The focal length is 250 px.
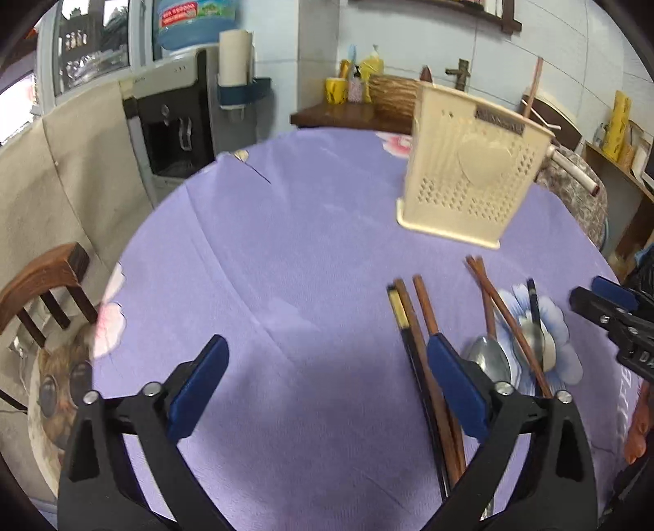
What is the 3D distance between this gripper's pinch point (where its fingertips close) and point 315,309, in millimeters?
57

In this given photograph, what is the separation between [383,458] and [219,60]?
80.4 cm

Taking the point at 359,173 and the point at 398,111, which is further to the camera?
the point at 398,111

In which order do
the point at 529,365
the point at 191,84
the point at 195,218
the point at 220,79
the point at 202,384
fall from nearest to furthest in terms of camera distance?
the point at 202,384 < the point at 529,365 < the point at 195,218 < the point at 191,84 < the point at 220,79

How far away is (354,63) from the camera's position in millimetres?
826

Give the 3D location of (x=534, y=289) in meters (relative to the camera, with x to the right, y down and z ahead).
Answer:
(0.223, 0.027, 0.200)

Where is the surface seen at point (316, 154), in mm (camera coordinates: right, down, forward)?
(-18, -182, 388)

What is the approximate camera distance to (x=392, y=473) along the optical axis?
10.4 cm

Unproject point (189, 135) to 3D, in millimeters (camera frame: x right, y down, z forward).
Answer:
(-402, -379, 587)

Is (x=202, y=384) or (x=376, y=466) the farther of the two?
(x=376, y=466)

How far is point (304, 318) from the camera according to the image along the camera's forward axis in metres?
0.181

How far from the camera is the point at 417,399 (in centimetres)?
13.8

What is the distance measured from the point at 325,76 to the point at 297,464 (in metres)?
1.097

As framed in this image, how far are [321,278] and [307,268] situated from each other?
1.6 centimetres

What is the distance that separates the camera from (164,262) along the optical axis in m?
0.211

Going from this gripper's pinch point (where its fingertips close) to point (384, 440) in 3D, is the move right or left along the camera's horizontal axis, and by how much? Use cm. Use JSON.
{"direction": "right", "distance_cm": 3.5}

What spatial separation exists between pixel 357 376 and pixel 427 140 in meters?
0.201

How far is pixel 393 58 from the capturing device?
77.7 centimetres

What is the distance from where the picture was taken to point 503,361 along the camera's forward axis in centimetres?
12.9

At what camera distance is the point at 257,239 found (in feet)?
0.785

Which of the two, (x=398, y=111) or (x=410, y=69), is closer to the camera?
(x=398, y=111)

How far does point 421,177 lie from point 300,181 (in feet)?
0.544

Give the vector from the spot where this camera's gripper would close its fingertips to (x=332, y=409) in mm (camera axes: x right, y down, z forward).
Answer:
(4, 53, 4)

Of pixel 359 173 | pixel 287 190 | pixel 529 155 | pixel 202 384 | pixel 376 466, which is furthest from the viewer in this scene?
pixel 359 173

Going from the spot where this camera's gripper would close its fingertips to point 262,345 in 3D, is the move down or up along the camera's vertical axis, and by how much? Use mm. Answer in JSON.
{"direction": "down", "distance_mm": 21}

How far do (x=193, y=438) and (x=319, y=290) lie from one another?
0.146 m

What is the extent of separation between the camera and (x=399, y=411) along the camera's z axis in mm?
133
